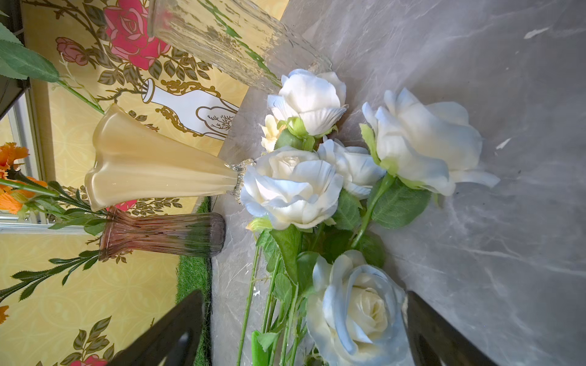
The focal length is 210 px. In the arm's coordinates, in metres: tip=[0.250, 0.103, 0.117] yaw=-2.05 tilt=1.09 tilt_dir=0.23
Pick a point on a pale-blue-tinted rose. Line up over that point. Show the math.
Pale-blue-tinted rose: pixel (358, 310)
Going straight down, the gripper lands at: (413, 279)
Offset right in the image ≈ -0.013 m
Offset up in the image ≈ -0.016 m
Image right, in the arm's axes = (cos(yaw), sin(yaw)) = (cos(-2.05), sin(-2.05)) = (-0.461, -0.887)
Image up, in the arm's axes = (-sin(yaw), cos(yaw)) = (0.887, -0.461)
Move = offset right × image right + offset up × image up = -0.013 × (-0.461, -0.887) + (-0.016) × (0.887, -0.461) = (-0.008, 0.019) m
Goal = tip + move = (0.250, 0.103) + (-0.008, 0.019) = (0.242, 0.122) m
Distance to move = √((-0.008)² + 0.019²) = 0.021 m
Lined up to begin with (within 0.02 m)? 0.021 ≥ 0.02, so no
